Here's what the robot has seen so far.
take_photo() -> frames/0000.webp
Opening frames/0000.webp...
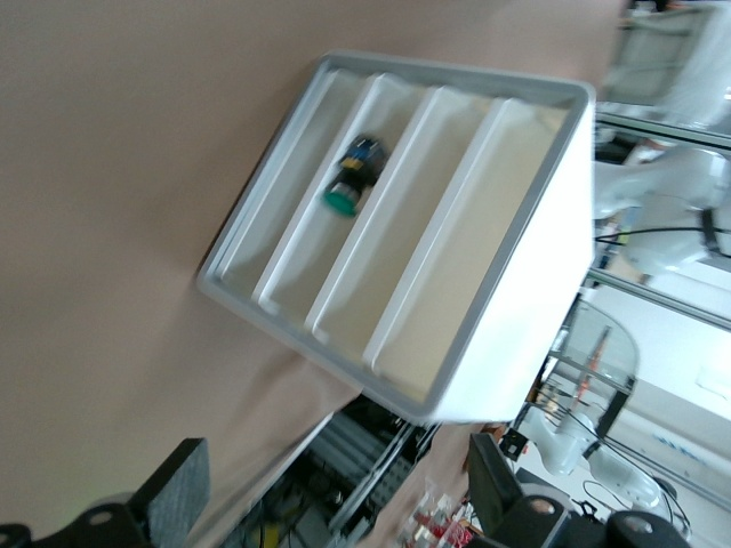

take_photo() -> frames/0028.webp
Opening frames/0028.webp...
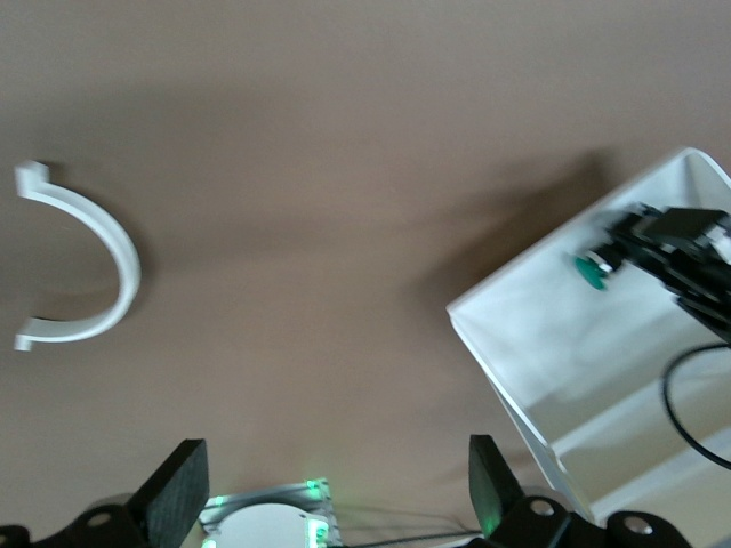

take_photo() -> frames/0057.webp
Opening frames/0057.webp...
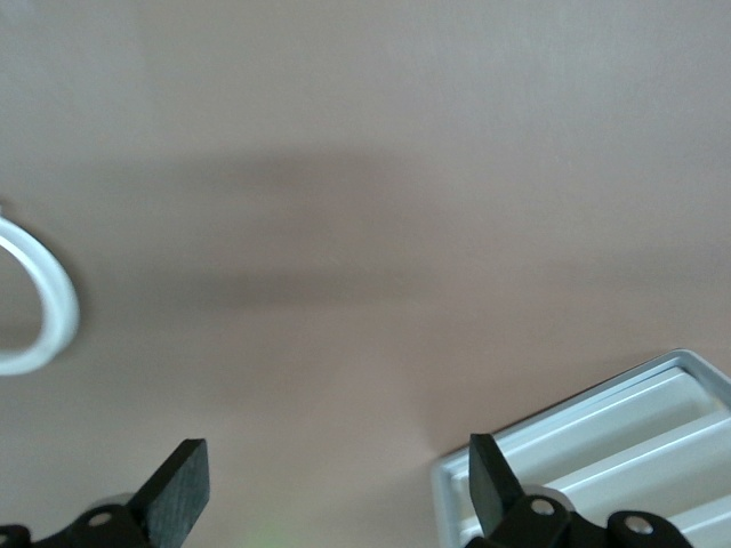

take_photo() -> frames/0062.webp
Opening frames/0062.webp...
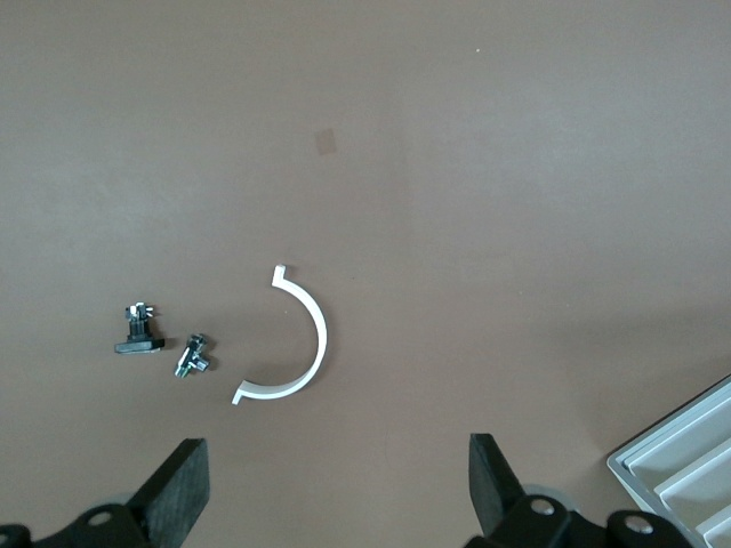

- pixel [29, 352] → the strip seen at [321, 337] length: 40.6 cm
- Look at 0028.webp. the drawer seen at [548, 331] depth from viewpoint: 48.7 cm
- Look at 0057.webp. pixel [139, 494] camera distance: 11.6 cm
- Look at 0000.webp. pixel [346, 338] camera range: 39.1 cm
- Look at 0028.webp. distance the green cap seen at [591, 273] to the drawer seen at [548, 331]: 9.2 cm
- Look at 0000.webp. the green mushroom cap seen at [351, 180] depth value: 43.4 cm
